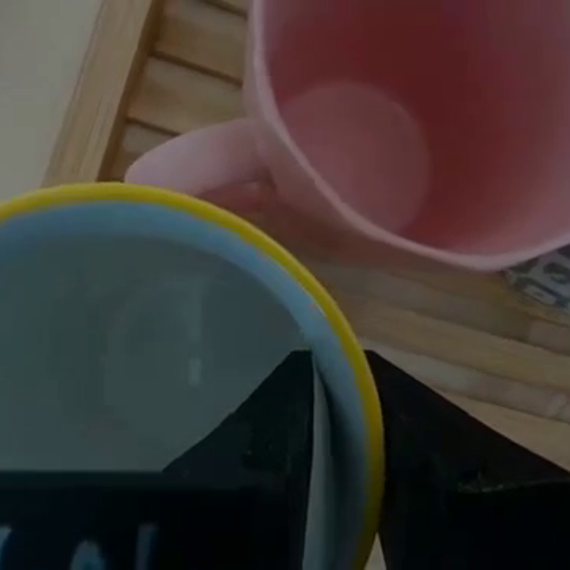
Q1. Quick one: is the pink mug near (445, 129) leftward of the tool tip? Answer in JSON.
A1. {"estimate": false}

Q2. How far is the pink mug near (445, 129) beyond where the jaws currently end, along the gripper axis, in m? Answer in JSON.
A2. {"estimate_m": 0.093}

